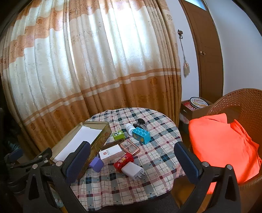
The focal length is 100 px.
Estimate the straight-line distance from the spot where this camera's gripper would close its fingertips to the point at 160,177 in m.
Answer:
0.17

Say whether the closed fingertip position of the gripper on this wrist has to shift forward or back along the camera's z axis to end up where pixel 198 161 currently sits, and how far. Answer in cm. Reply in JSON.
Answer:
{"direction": "back", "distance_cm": 6.4}

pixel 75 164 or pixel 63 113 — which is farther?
pixel 63 113

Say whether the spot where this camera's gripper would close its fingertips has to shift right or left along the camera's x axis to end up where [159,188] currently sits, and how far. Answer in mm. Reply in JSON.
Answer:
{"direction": "right", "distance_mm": 65}

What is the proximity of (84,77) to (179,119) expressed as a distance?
105.8 centimetres

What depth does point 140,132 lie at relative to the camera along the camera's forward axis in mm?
354

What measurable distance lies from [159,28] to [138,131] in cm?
89.2

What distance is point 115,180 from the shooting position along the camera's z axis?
0.760 ft

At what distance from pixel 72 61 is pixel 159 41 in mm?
747

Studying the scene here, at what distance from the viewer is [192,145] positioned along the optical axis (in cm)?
43.6

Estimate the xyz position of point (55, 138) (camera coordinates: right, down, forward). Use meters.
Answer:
(-0.782, 0.256, 0.789)

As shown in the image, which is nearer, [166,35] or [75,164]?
[75,164]

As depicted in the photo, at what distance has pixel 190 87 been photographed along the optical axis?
1129 millimetres

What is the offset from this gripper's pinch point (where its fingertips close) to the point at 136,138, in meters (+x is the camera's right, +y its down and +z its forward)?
(0.017, 0.061, 0.246)

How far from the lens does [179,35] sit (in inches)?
32.11

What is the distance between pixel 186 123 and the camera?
0.97m

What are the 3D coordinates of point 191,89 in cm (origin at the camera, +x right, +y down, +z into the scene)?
(79.5, -31.1, 114.9)

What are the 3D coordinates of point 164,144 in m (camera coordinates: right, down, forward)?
(0.108, 0.105, 0.316)

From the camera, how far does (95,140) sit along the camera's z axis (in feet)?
1.12

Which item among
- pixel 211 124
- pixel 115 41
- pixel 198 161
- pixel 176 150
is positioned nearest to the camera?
pixel 198 161

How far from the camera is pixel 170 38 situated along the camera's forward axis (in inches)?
27.57

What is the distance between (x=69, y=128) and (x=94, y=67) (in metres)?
0.64

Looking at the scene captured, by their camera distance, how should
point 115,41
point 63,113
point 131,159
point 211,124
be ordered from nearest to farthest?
point 131,159
point 211,124
point 115,41
point 63,113

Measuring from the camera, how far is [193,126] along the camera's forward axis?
1.654 feet

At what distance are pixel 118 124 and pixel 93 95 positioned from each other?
407 mm

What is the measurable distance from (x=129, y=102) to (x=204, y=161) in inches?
32.09

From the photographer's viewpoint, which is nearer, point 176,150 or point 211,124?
point 176,150
